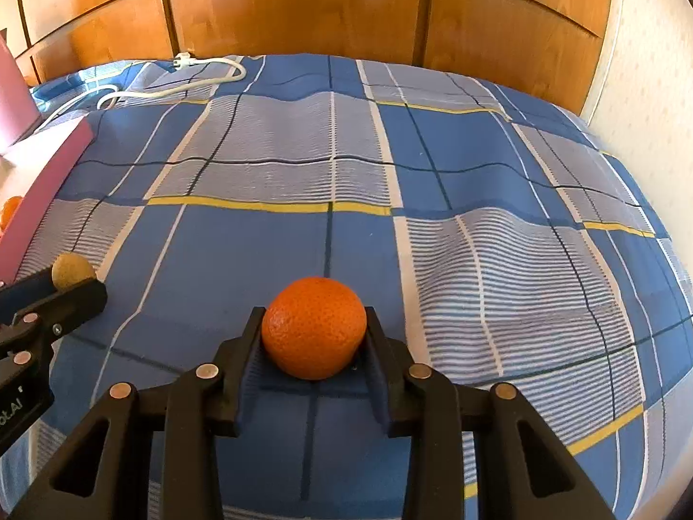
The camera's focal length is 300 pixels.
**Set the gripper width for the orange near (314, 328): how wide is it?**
roughly 37 mm

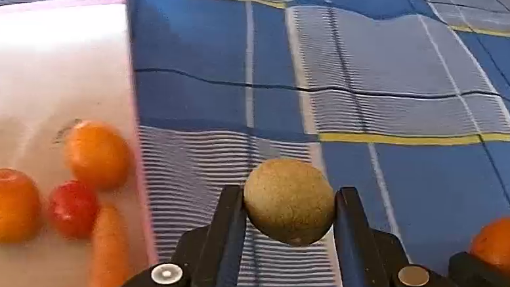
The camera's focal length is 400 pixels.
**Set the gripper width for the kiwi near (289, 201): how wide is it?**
roughly 26 mm

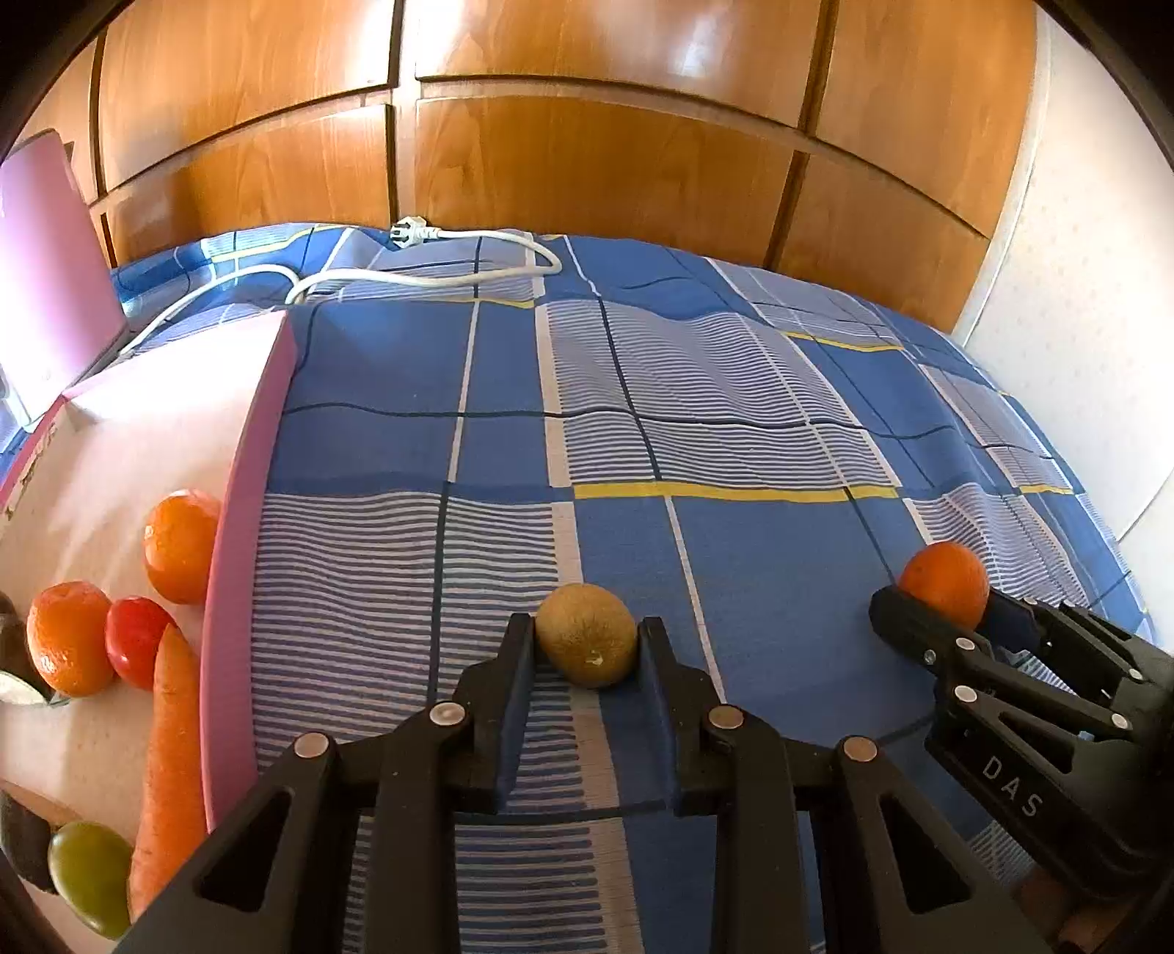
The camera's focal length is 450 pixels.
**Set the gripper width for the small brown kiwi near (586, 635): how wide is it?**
roughly 29 mm

